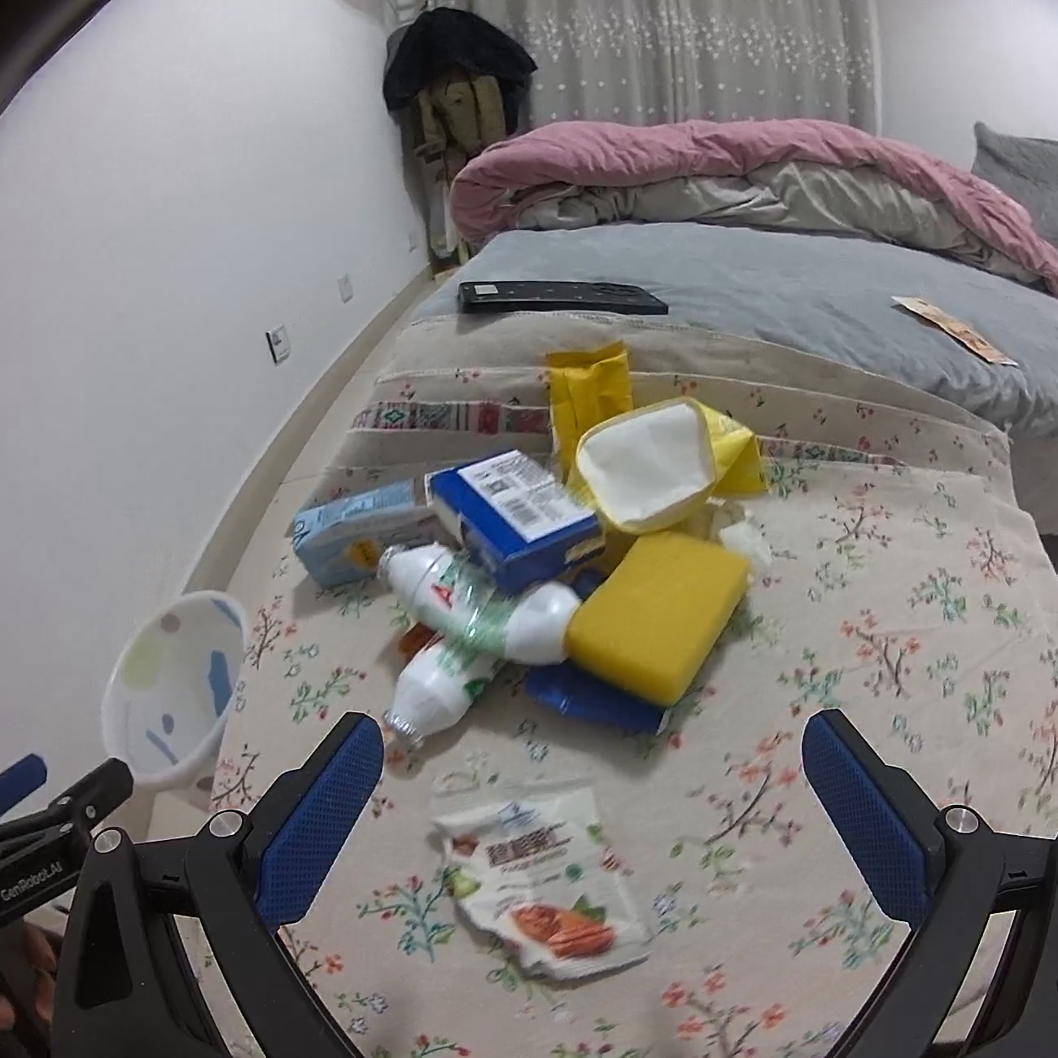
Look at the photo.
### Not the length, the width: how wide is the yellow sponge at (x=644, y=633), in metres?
roughly 0.059 m

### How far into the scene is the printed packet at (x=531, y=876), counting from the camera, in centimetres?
It's roughly 19.3 cm from the lens.

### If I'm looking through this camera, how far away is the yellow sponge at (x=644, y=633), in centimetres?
The camera is 22.2 cm from the yellow sponge at (x=644, y=633).

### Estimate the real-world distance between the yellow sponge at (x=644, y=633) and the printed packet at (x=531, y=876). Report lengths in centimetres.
That's roughly 12.2 cm.

